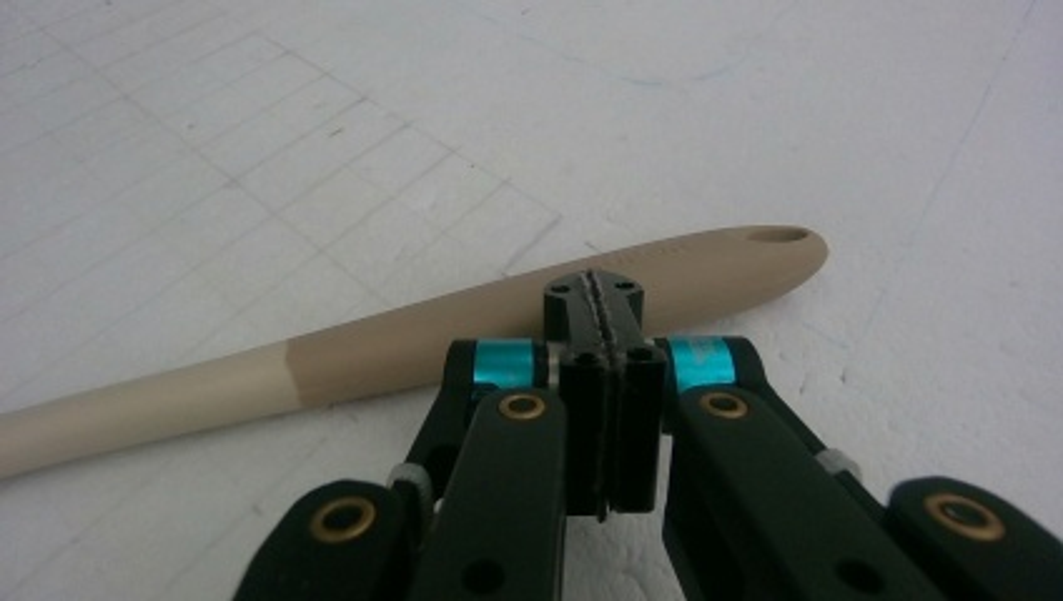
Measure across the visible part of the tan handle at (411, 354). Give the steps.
Actual span ~ 1.4 cm
Edge pixels: (402, 310), (418, 383)
Span in pixels = sqrt((418 - 402)**2 + (383 - 310)**2) = 75 px
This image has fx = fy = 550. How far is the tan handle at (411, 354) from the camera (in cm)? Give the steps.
Depth = focal length * actual span / span in pixels = 550 * 1.4 / 75 = 10.3 cm
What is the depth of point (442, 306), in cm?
10.0
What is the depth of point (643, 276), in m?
0.10
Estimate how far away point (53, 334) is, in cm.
12.3
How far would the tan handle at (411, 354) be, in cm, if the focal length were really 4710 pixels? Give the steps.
Depth = focal length * actual span / span in pixels = 4710 * 1.4 / 75 = 87.9 cm
